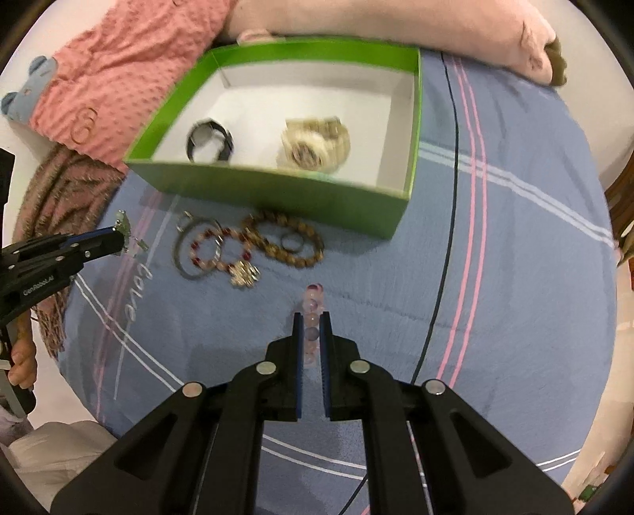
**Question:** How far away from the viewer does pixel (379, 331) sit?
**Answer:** It's 18.2 cm away.

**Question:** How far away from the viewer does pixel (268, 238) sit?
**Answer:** It's 21.5 cm away.

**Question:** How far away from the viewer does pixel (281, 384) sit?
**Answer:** It's 7.7 cm away.

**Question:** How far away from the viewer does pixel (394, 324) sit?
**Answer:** It's 18.2 cm away.

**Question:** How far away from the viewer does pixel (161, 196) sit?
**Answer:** It's 25.1 cm away.

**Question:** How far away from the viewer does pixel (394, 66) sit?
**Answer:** It's 20.2 cm away.

